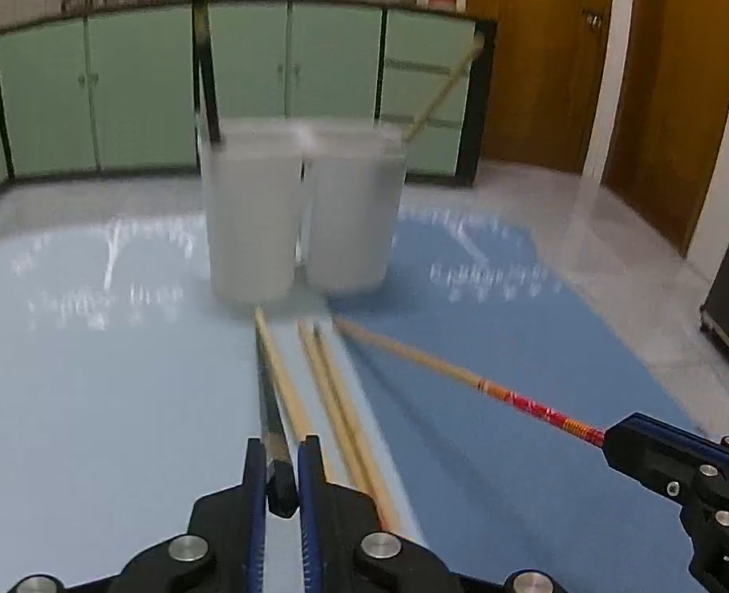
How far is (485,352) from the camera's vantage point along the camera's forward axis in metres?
0.356

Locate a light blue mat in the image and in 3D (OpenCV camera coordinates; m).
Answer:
[41,421], at (-0.191, 0.075, 0.241)

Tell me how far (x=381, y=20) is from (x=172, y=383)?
6.037ft

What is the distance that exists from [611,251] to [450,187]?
77.2 cm

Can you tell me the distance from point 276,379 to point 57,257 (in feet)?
0.861

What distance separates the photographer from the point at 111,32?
1580 mm

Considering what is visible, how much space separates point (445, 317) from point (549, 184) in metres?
2.391

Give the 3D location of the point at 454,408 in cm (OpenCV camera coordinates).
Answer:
(5.8, 6.9, 30.4)

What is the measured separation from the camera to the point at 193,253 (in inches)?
16.61

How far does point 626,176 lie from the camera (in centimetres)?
262.8

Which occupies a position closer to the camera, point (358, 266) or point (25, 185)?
point (358, 266)

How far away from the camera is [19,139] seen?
1736 millimetres

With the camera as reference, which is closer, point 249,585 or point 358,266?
point 249,585

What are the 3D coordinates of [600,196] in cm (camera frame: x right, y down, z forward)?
(132.4, -55.3, 247.3)

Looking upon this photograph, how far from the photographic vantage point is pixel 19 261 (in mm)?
380

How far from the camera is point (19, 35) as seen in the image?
1483mm

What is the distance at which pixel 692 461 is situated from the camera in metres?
0.135

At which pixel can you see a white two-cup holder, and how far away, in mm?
(253, 213), 334 mm

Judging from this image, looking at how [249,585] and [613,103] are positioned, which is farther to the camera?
[613,103]

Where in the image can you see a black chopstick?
[271, 413]
